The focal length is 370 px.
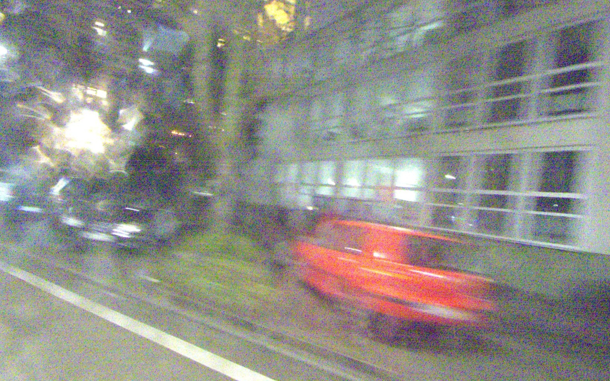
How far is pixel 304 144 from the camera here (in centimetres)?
2290

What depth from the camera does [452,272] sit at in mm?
4713

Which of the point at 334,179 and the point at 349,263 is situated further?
the point at 334,179

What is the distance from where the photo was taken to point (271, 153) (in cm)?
2567

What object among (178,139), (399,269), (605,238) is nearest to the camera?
(399,269)

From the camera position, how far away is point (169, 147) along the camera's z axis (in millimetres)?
13915

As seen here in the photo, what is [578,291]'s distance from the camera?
1028cm

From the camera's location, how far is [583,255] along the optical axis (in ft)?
34.8

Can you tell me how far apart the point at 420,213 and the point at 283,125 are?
44.1ft

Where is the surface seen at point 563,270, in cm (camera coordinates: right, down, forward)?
(667, 201, 988)

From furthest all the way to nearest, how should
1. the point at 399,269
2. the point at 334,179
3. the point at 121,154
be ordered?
the point at 121,154 > the point at 334,179 > the point at 399,269

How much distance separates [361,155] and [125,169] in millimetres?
11566

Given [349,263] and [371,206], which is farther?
[371,206]

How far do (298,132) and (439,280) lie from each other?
2291 centimetres

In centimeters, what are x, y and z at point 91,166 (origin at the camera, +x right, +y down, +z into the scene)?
(-1073, -118, 1819)

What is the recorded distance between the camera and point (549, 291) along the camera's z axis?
33.2ft

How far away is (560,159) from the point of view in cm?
1359

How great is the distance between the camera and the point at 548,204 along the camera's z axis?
1820cm

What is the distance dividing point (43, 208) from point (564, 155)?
631 inches

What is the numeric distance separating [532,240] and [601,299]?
2343 millimetres

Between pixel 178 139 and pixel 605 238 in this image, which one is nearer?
pixel 605 238

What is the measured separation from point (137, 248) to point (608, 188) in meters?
12.6

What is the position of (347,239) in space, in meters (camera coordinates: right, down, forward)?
(0.65, 0.73, 5.76)
